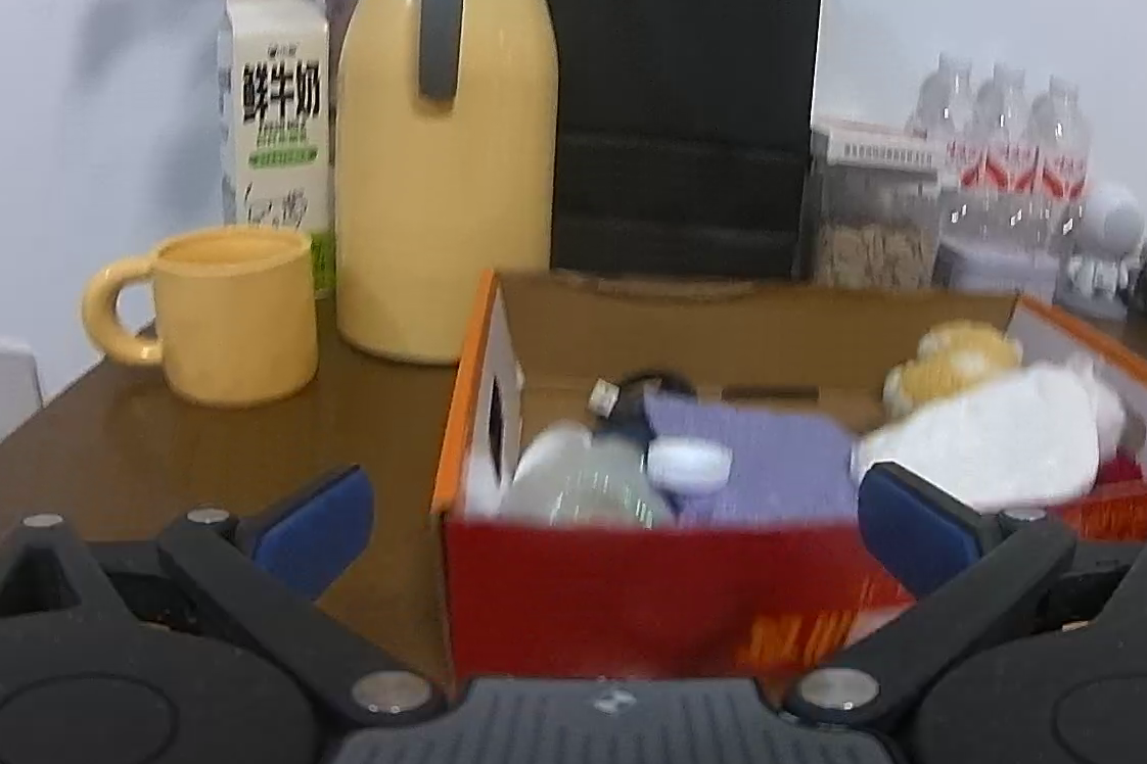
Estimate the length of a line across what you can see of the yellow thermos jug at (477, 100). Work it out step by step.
True size ≈ 13.2 cm
Edges: (337, 93), (557, 104)
Size in the image = sqrt((557 - 337)^2 + (104 - 93)^2) = 220 px
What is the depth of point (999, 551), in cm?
8.4
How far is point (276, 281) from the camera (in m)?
0.368
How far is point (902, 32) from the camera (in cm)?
64.9
